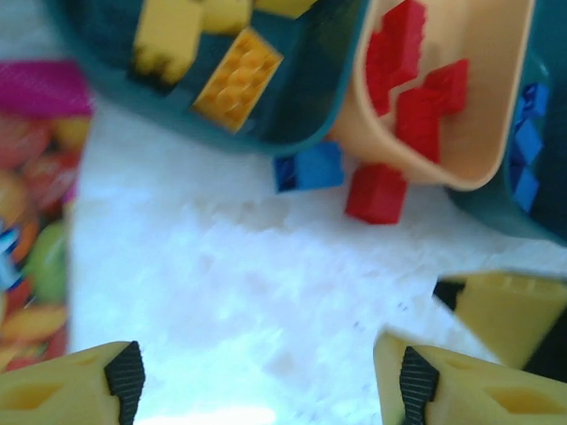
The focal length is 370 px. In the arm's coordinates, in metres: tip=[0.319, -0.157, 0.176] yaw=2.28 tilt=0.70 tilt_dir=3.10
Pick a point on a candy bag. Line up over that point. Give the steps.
Candy bag: pixel (22, 205)
Going straight down, the gripper lands at: (144, 289)
Error right in the picture ≈ -0.063 m
Error up in the picture ≈ 0.048 m
Picture right, in the arm's axes = (cos(yaw), sin(yaw)) = (cos(2.28), sin(2.28)) = (-0.651, 0.759)
Picture up, in the arm's axes = (-sin(yaw), cos(yaw)) = (-0.759, -0.651)
Move = error right * picture right + error up * picture up = -0.063 * (-0.651, 0.759) + 0.048 * (-0.759, -0.651) = (0.005, -0.079) m
Goal = tip + move = (0.319, -0.157) + (0.005, -0.079) = (0.324, -0.236) m
Length of the move = sqrt(0.005^2 + (-0.079)^2) = 0.079 m
Already lined up (within 0.02 m)? 0.079 >= 0.02, so no
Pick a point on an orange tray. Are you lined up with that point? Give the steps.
Orange tray: pixel (463, 159)
Going straight down, the gripper lands at: (144, 289)
Error right in the picture ≈ 0.260 m
Error up in the picture ≈ 0.104 m
Picture right, in the arm's axes = (cos(yaw), sin(yaw)) = (cos(2.28), sin(2.28)) = (-0.651, 0.759)
Picture up, in the arm's axes = (-sin(yaw), cos(yaw)) = (-0.759, -0.651)
Move = error right * picture right + error up * picture up = 0.260 * (-0.651, 0.759) + 0.104 * (-0.759, -0.651) = (-0.248, 0.130) m
Goal = tip + move = (0.319, -0.157) + (-0.248, 0.130) = (0.071, -0.027) m
Length of the move = sqrt((-0.248)^2 + 0.130^2) = 0.280 m
Lined up (within 0.02 m)? 0.280 >= 0.02, so no
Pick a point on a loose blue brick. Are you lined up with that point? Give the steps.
Loose blue brick: pixel (310, 168)
Going straight down, the gripper lands at: (144, 289)
Error right in the picture ≈ 0.103 m
Error up in the picture ≈ 0.082 m
Picture right, in the arm's axes = (cos(yaw), sin(yaw)) = (cos(2.28), sin(2.28)) = (-0.651, 0.759)
Picture up, in the arm's axes = (-sin(yaw), cos(yaw)) = (-0.759, -0.651)
Move = error right * picture right + error up * picture up = 0.103 * (-0.651, 0.759) + 0.082 * (-0.759, -0.651) = (-0.129, 0.025) m
Goal = tip + move = (0.319, -0.157) + (-0.129, 0.025) = (0.190, -0.132) m
Length of the move = sqrt((-0.129)^2 + 0.025^2) = 0.131 m
Lined up (within 0.02 m)? 0.131 >= 0.02, so no
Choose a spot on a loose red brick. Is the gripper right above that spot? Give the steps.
Loose red brick: pixel (376, 193)
Going straight down, the gripper lands at: (144, 289)
Error right in the picture ≈ 0.164 m
Error up in the picture ≈ 0.069 m
Picture right, in the arm's axes = (cos(yaw), sin(yaw)) = (cos(2.28), sin(2.28)) = (-0.651, 0.759)
Picture up, in the arm's axes = (-sin(yaw), cos(yaw)) = (-0.759, -0.651)
Move = error right * picture right + error up * picture up = 0.164 * (-0.651, 0.759) + 0.069 * (-0.759, -0.651) = (-0.159, 0.080) m
Goal = tip + move = (0.319, -0.157) + (-0.159, 0.080) = (0.160, -0.077) m
Length of the move = sqrt((-0.159)^2 + 0.080^2) = 0.178 m
Lined up (within 0.02 m)? 0.178 >= 0.02, so no
